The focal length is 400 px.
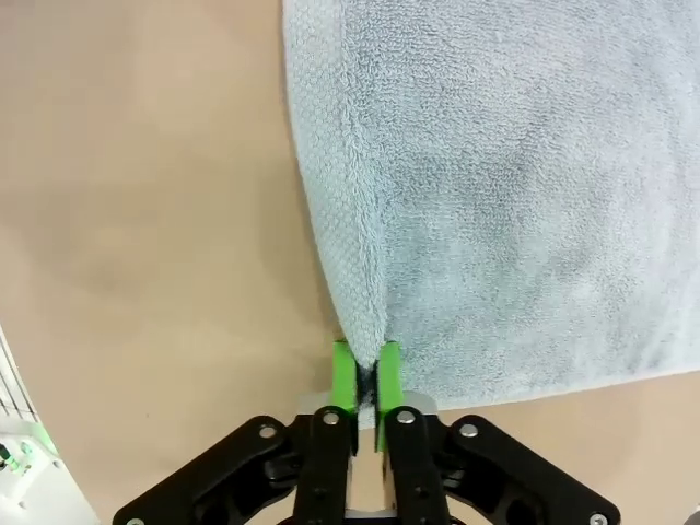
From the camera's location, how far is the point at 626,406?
0.18 meters

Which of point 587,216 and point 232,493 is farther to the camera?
point 587,216

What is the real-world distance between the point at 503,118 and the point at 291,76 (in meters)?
0.07

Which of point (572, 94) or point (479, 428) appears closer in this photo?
point (479, 428)

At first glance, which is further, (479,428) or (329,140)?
(329,140)

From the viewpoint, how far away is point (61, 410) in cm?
16.5

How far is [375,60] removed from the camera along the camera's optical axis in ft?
0.38

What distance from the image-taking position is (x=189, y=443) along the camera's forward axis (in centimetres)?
17.1

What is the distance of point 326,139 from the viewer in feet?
0.41

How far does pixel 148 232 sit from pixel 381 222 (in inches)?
3.38

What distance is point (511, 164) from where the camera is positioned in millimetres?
130

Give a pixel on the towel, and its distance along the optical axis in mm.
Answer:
[492,198], 135 mm

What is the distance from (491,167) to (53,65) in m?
0.17

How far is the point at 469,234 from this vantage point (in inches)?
5.49

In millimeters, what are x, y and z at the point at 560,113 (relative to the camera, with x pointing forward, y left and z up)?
(123, -76, 58)

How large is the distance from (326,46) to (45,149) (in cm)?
11.7

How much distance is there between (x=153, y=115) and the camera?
0.12 meters

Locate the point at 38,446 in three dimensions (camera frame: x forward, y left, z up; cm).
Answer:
(33.1, 37.6, -21.0)
